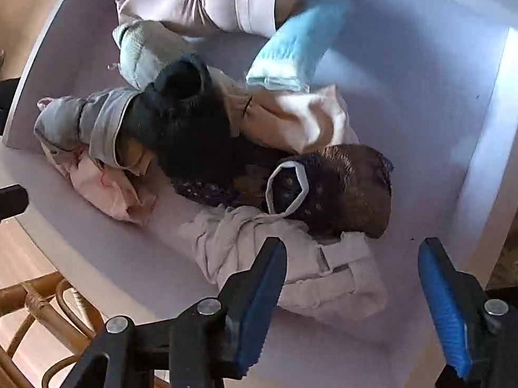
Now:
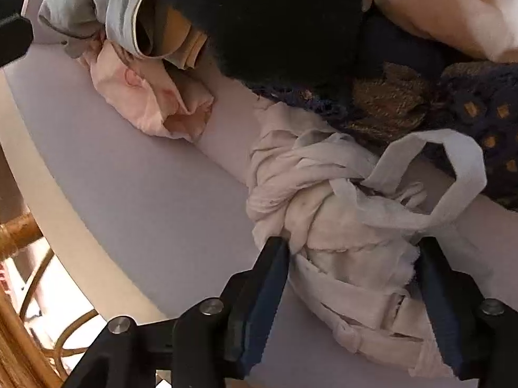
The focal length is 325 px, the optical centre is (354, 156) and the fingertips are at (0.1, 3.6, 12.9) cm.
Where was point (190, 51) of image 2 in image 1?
[142, 165]
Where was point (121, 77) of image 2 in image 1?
[97, 179]
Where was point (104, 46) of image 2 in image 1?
[83, 158]
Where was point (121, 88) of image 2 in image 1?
[97, 187]
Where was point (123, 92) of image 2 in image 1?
[98, 190]
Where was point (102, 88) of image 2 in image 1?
[82, 187]
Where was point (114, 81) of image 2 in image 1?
[92, 183]
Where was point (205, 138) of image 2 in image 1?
[152, 223]
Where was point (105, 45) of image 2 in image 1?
[84, 157]
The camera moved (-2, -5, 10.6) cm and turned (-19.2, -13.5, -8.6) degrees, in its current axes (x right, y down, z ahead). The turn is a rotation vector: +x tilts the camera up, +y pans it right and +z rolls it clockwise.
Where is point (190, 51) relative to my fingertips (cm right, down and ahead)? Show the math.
Match in image 1: (142, 165)
Lens distortion: too large to triangulate
Estimated depth: about 13.5 cm
Right of the camera: about -7.9 cm
Down from the camera: about -5.0 cm
From the fingertips = (right, down, depth) - fingertips = (-7.9, -5.0, 13.5) - (0.1, 3.6, 12.9) = (-8.0, -8.6, 0.6) cm
Between the fingers? no
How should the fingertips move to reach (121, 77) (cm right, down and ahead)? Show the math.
Match in image 1: (97, 179)
Lens distortion: too large to triangulate
Estimated depth: about 14.3 cm
Right of the camera: about -13.0 cm
Down from the camera: about -4.5 cm
From the fingertips = (right, down, depth) - fingertips = (-13.0, -4.5, 14.3) - (0.1, 3.6, 12.9) = (-13.1, -8.1, 1.4) cm
Between the fingers? no
